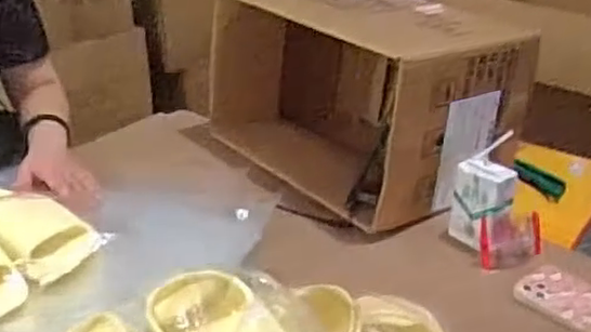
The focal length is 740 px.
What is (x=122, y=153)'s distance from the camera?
3.538ft

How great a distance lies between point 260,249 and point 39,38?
0.499m

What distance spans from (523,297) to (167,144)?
0.556m

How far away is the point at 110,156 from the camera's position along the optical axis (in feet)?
3.532

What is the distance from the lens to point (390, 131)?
2.766 ft

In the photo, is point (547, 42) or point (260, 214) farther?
point (547, 42)

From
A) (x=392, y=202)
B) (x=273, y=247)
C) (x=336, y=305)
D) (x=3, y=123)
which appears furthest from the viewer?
(x=3, y=123)

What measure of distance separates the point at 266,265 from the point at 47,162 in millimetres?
330

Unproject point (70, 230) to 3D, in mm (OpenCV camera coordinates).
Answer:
(-260, 75, 858)

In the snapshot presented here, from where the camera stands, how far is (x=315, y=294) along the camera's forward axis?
0.694 m

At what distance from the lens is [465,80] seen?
2.875 feet

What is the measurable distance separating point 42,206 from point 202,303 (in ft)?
0.912

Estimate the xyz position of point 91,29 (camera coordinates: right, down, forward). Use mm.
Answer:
(-514, -344, 1863)

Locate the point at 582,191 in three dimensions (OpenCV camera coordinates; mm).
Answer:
(396, 36, 1007)

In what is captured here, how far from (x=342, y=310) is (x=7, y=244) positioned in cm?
38.5

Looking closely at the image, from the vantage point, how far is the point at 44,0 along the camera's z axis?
1.789 meters

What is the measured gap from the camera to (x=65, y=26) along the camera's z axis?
1832 millimetres

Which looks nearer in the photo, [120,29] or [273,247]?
[273,247]

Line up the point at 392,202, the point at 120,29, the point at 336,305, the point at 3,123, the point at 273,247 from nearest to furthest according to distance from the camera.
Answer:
the point at 336,305 → the point at 392,202 → the point at 273,247 → the point at 3,123 → the point at 120,29

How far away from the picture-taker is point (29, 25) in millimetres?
1145

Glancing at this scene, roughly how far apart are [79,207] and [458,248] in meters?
0.477

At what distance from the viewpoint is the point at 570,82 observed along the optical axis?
1.915 meters
